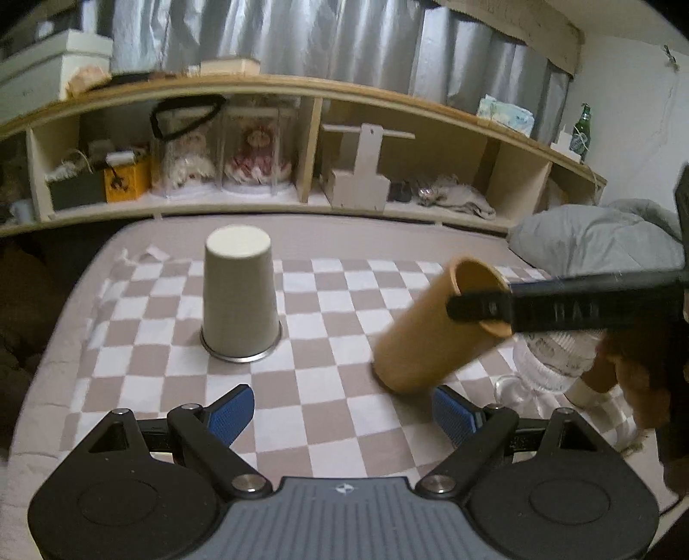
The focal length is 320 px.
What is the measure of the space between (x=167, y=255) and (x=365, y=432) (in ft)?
1.358

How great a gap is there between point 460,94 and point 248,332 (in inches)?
43.27

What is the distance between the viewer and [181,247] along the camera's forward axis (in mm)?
517

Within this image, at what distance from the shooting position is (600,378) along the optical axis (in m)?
0.268

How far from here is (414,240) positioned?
0.669m

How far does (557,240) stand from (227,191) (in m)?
0.842

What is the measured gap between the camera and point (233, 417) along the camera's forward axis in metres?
0.120

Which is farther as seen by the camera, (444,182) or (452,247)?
(444,182)

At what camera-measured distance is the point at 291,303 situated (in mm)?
368

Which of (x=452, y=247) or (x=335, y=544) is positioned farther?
(x=452, y=247)

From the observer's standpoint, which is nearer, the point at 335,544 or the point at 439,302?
the point at 335,544

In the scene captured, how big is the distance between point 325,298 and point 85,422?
0.295 metres

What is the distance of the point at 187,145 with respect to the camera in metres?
0.624

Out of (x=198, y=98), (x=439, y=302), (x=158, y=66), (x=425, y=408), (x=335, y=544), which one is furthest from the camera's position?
(x=158, y=66)

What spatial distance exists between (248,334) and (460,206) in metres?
0.795

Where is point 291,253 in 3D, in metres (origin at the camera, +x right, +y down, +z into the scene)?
(-0.087, -0.102, 0.525)

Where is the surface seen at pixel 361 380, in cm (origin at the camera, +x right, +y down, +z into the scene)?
(1.7, 6.2, 29.9)

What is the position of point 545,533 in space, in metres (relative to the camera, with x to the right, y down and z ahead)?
(0.036, 0.038, 0.038)

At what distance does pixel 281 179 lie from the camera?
0.727 meters

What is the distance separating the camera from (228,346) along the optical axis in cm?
28.5

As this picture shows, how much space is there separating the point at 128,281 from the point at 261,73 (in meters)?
0.747

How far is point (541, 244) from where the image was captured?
0.723 m

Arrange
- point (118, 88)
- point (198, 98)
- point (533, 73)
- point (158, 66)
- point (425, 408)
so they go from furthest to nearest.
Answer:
1. point (533, 73)
2. point (158, 66)
3. point (198, 98)
4. point (118, 88)
5. point (425, 408)
